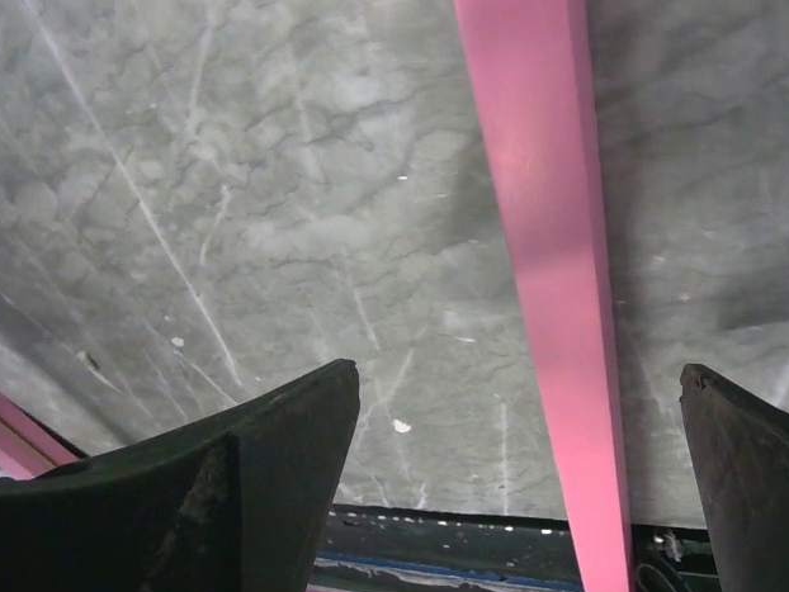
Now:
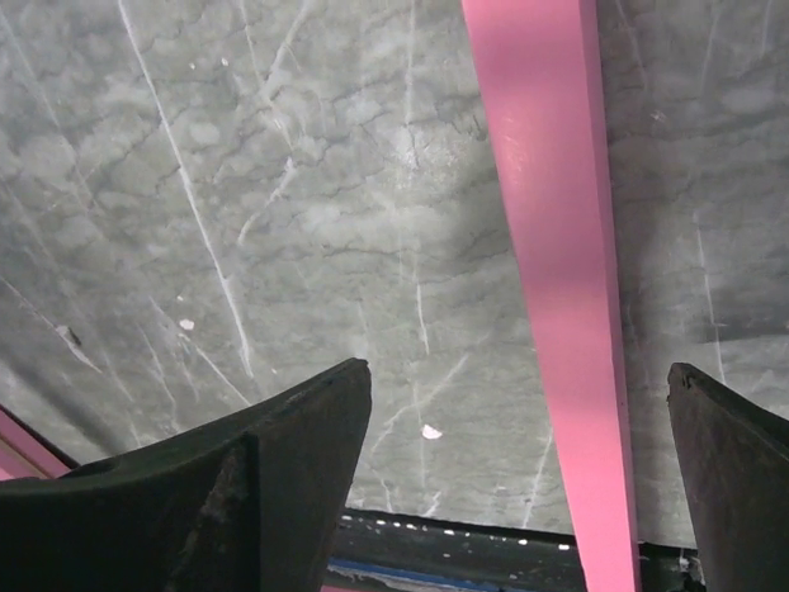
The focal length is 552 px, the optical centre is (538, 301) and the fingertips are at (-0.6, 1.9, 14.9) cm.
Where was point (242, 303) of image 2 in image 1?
[218, 318]
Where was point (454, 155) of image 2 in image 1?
[353, 167]
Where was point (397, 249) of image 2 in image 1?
[329, 256]
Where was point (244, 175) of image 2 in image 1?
[191, 203]
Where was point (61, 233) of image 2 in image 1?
[62, 269]
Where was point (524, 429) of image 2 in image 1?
[480, 417]
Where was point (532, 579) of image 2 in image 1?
[527, 566]
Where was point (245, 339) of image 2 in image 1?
[227, 350]
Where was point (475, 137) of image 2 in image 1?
[365, 149]
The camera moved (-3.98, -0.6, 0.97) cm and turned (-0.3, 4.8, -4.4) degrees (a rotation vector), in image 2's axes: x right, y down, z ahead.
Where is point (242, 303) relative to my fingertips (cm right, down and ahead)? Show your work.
In image 1: (218, 318)
Lens distortion: small
Corrected for the turn = (218, 318) rotated by (0.3, -4.8, 4.4) degrees = (153, 288)
Parallax in x = 153 - 242 = -89 px
Pixels from centre = 153 - 538 = -385 px
Depth = (focal length * move right - pixels from centre * move ahead) / parallax = (552 * (-3.98) - (-385) * 0.97) / (-89) = (-2196.96 - (-373.45)) / (-89) = -1823.51 / (-89) = 20.5 cm
Right of the camera = (x - centre x) * depth / focal length = (242 - 538) * 20.5 / 552 = -11.0 cm
Down from the camera = (y - centre y) * depth / focal length = (303 - 301) * 20.5 / 552 = 0.1 cm
Offset = (right, down, depth) - fingertips = (-11.0, 0.1, 20.5) - (-0.6, 1.9, 14.9) = (-10.4, -1.8, 5.6) cm
If I closed now, would that point be between the fingertips? no
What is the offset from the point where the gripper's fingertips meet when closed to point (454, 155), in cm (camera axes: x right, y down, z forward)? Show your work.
In image 1: (353, 167)
Lens distortion: small
Corrected for the turn = (353, 167) rotated by (0.3, -4.8, 4.4) degrees = (311, 144)
Parallax in x = 311 - 454 = -143 px
Pixels from centre = 311 - 538 = -227 px
Depth = (focal length * move right - pixels from centre * move ahead) / parallax = (552 * (-3.98) - (-227) * 0.97) / (-143) = (-2196.96 - (-220.19)) / (-143) = -1976.77 / (-143) = 13.8 cm
Right of the camera = (x - centre x) * depth / focal length = (454 - 538) * 13.8 / 552 = -2.1 cm
Down from the camera = (y - centre y) * depth / focal length = (155 - 301) * 13.8 / 552 = -3.7 cm
Offset = (right, down, depth) - fingertips = (-2.1, -3.7, 13.8) - (-0.6, 1.9, 14.9) = (-1.5, -5.6, -1.1) cm
If I closed now, would that point be between the fingertips? no
